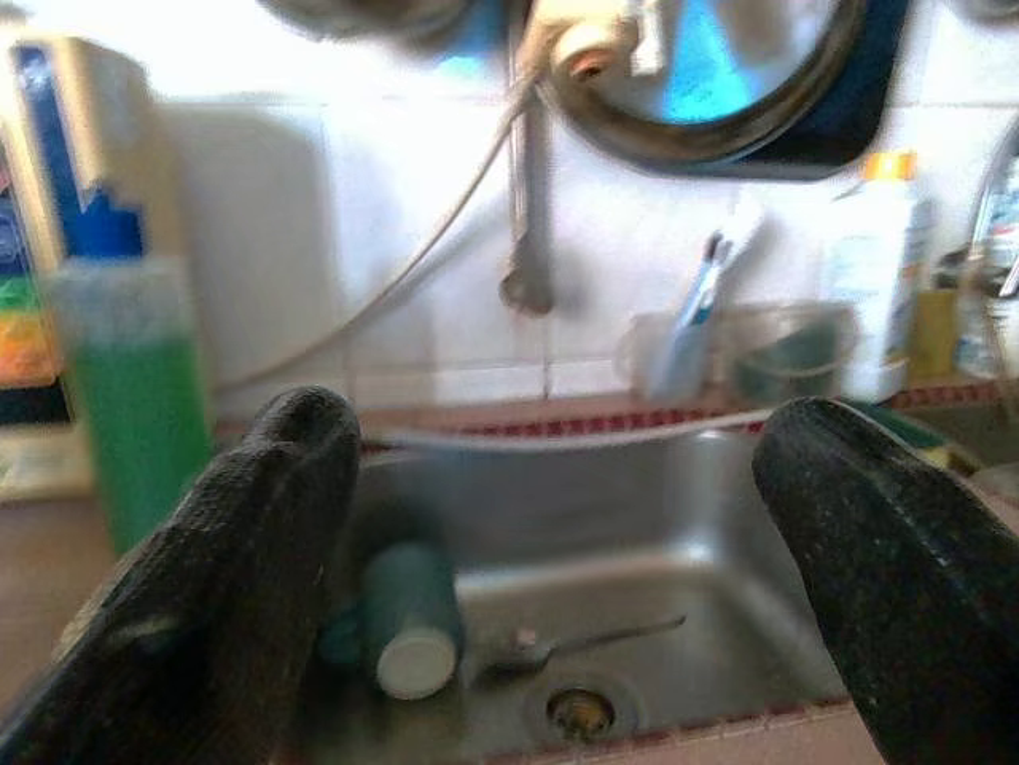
<question>Sanity check: how long is the teal cup really?
Options: 62 millimeters | 118 millimeters</question>
<answer>118 millimeters</answer>
<question>What is the Euclidean distance between the teal cup and the spoon?
Options: 574 millimeters | 158 millimeters | 301 millimeters</question>
<answer>158 millimeters</answer>
<question>What's the grasp width for the teal cup?
Options: 74 millimeters | 130 millimeters | 401 millimeters | 228 millimeters</question>
<answer>74 millimeters</answer>
